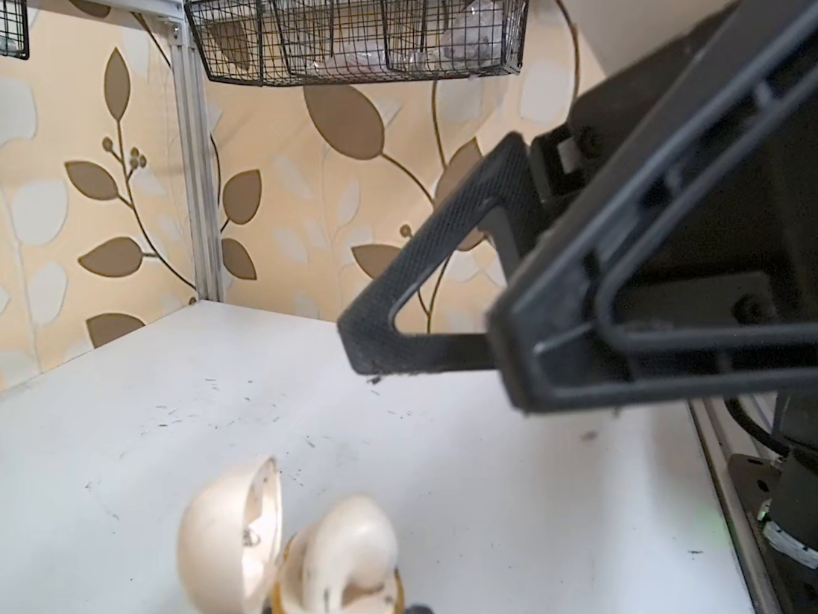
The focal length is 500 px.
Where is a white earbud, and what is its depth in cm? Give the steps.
Pixel: (353, 551)
Edge pixels: (302, 574), (393, 529)
Size in the image = √((393 - 302)² + (574 - 529)²) = 102 px
True size ≈ 1.7 cm
Distance from the camera = focal length × true size / size in the image = 500 × 1.7 / 102 = 8.3 cm
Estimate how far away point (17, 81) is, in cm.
56.4
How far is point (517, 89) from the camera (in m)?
0.61
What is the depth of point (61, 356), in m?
0.66
